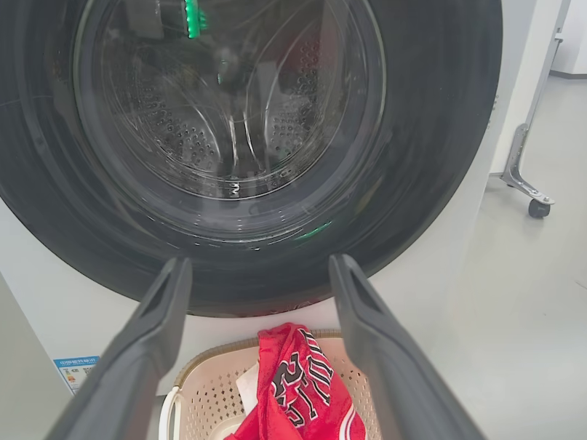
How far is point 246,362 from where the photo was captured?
19.33 inches

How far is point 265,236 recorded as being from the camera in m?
0.407

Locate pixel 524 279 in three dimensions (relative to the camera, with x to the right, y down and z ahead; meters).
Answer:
(0.512, 0.132, 0.837)

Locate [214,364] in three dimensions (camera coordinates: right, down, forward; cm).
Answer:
(-10.5, 19.4, 47.3)

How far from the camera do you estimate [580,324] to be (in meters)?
0.726

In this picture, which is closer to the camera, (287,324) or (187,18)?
(187,18)

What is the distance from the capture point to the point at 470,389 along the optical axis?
23.55 inches

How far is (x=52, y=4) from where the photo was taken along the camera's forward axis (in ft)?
0.813

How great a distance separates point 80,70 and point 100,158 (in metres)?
0.087

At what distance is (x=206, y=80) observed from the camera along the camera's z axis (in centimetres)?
35.1

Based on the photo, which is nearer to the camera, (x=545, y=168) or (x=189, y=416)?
(x=189, y=416)

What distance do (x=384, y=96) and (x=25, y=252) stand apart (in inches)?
16.36

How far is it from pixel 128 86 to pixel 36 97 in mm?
83

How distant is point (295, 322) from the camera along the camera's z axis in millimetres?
494

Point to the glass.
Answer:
(233, 78)

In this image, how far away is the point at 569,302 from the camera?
779 mm

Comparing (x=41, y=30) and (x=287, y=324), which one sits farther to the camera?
(x=287, y=324)

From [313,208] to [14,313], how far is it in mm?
705
